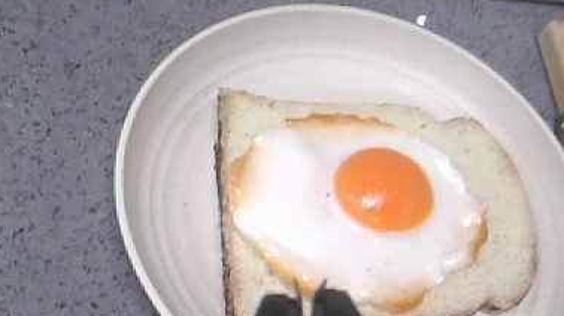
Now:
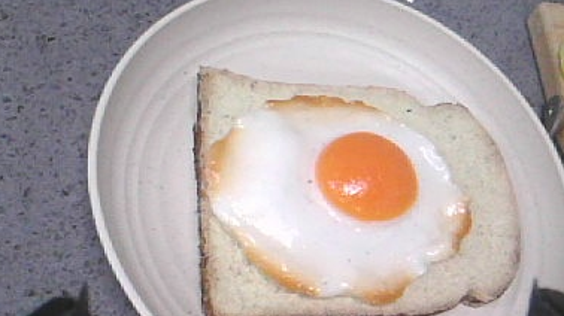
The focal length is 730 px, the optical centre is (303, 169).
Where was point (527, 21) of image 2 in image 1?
[538, 39]
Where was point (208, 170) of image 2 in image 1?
[229, 186]
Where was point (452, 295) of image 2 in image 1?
[471, 303]
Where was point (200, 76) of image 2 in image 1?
[220, 98]
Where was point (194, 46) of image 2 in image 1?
[214, 69]
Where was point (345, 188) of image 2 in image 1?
[363, 201]
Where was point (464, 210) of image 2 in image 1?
[481, 221]
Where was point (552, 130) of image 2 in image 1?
out of view
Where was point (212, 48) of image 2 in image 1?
[231, 70]
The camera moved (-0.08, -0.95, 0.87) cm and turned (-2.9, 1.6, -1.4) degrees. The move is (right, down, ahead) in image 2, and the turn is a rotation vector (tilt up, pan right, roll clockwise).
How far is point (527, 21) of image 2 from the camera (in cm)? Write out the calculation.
In image 1: (538, 39)
Lens distortion: small
Without the rotation = (538, 39) rotated by (2.9, -1.6, 1.4) degrees = (521, 7)
Shift in y = 7 - 21 = -14 px
Pixels from centre = 7 - 169 = -162 px
Depth = (focal length * move down - pixels from centre * move ahead) / shift = (730 * (-0.95) - (-162) * 0.87) / (-14) = (-693.5 - (-140.94)) / (-14) = -552.56 / (-14) = 39.5 cm
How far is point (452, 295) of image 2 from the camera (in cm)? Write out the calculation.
In image 1: (471, 303)
Lens distortion: small
Without the rotation = (471, 303) rotated by (2.9, -1.6, 1.4) degrees = (446, 268)
Shift in y = 268 - 295 = -27 px
Pixels from centre = 268 - 169 = 99 px
Depth = (focal length * move down - pixels from centre * move ahead) / shift = (730 * (-0.95) - 99 * 0.87) / (-27) = (-693.5 - 86.13) / (-27) = -779.63 / (-27) = 28.9 cm
